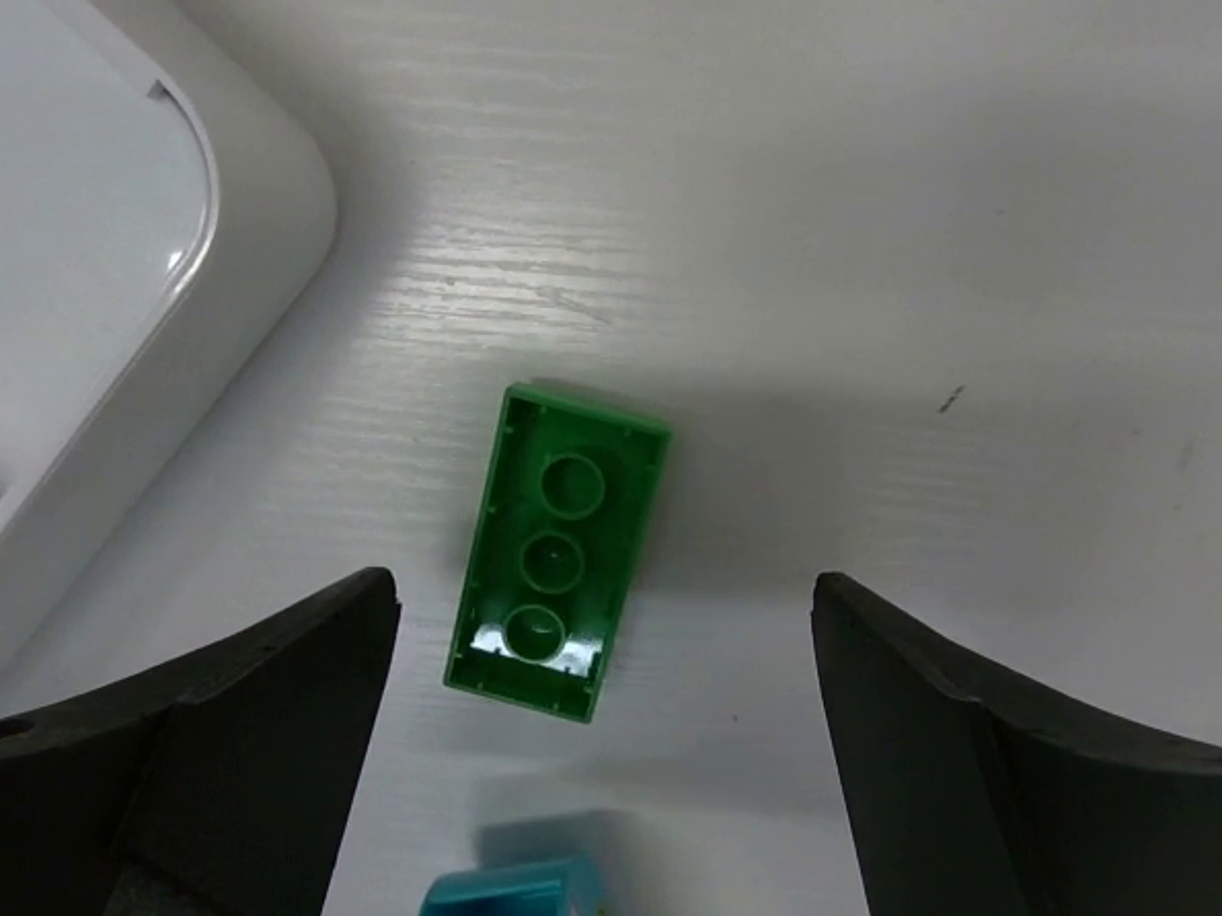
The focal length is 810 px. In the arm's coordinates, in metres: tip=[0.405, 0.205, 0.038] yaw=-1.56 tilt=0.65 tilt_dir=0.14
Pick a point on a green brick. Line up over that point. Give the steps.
Green brick: pixel (557, 551)
Spot straight below the gripper: (608, 570)
Error right in the image: about -0.010 m
Error up in the image: about 0.004 m
Image right, in the arm's axes = (cos(yaw), sin(yaw)) = (cos(-1.56), sin(-1.56)) = (0.011, -1.000)
Image up, in the arm's axes = (-sin(yaw), cos(yaw)) = (1.000, 0.011)
Move = error right * image right + error up * image up = -0.010 * (0.011, -1.000) + 0.004 * (1.000, 0.011) = (0.004, 0.010) m
New position = tip + move = (0.405, 0.205) + (0.004, 0.010) = (0.409, 0.215) m
Distance to move = sqrt(0.004^2 + 0.010^2) = 0.011 m
Lined up before the move (within 0.02 m)? 0.011 < 0.02, so yes
